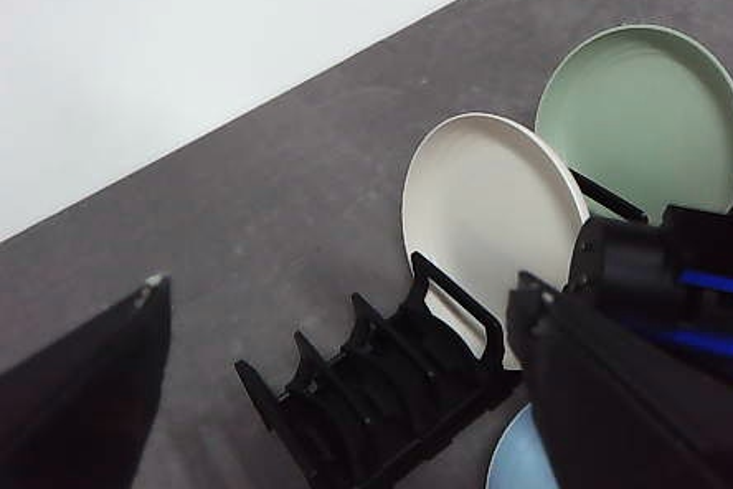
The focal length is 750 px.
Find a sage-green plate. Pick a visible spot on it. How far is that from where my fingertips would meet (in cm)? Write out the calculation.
Where the fingertips would meet: pixel (342, 299), depth ≈ 13.3 cm
Sage-green plate: pixel (639, 113), depth ≈ 64.5 cm
Ahead = object depth - fingertip depth = 64.5 - 13.3 = 51.2 cm
Right of the fingertips ≈ 25.5 cm
Down from the fingertips ≈ -5.7 cm
Straight-line distance = √(ahead² + right² + down²) = √(51.2² + 25.5² + (-5.7)²) = 57.5 cm
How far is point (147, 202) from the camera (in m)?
0.881
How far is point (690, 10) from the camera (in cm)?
91.3
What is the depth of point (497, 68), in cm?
91.9
